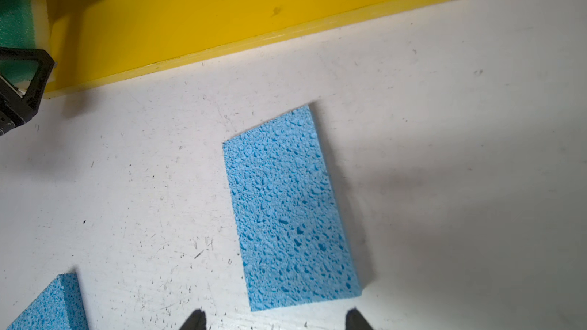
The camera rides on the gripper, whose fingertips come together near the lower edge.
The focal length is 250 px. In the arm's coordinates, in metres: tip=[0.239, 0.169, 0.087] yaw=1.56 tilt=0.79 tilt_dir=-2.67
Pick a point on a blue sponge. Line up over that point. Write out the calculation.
Blue sponge: pixel (297, 260)
Where the gripper would land: (318, 289)
Error right in the picture ~ -0.012 m
Error up in the picture ~ 0.016 m
Picture right, in the arm's axes = (cos(yaw), sin(yaw)) = (cos(1.56), sin(1.56)) = (0.011, 1.000)
Picture up, in the arm's axes = (-sin(yaw), cos(yaw)) = (-1.000, 0.011)
Move = error right * picture right + error up * picture up = -0.012 * (0.011, 1.000) + 0.016 * (-1.000, 0.011) = (-0.016, -0.012) m
New position = tip + move = (0.239, 0.169) + (-0.016, -0.012) = (0.223, 0.157) m
Distance to move = sqrt((-0.016)**2 + (-0.012)**2) = 0.02000 m
Lined up already (within 0.02 m)? 0.02000 >= 0.02, so no
